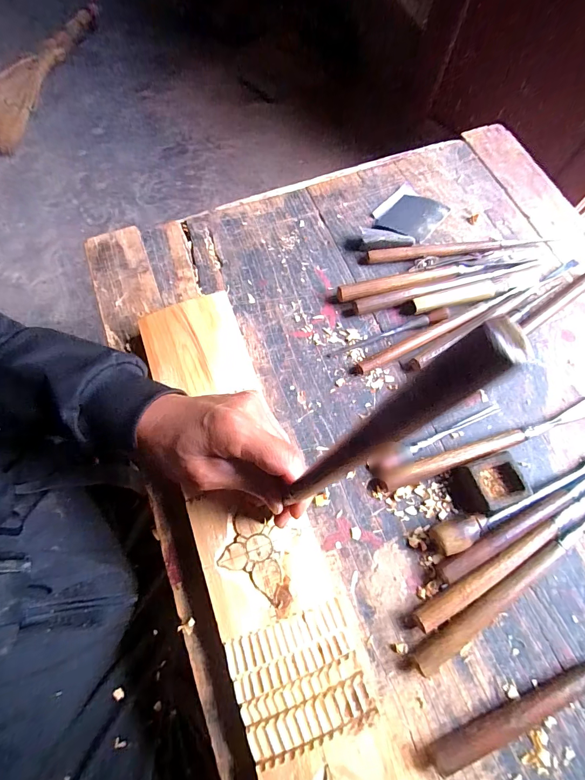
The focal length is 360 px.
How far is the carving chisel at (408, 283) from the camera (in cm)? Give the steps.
Endpoints: (335, 295), (461, 268)
True size ~ 15.4 cm
Apparent size = sqrt((461 - 335)**2 + (295 - 268)**2) = 129 px
Distance = focal length * true size / apparent size = 360 * 15.4 / 129 = 43.0 cm
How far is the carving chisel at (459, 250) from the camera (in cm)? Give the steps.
Endpoints: (361, 258), (556, 241)
True size ~ 24.6 cm
Apparent size = sqrt((556 - 361)**2 + (258 - 241)**2) = 196 px
Distance = focal length * true size / apparent size = 360 * 24.6 / 196 = 45.2 cm
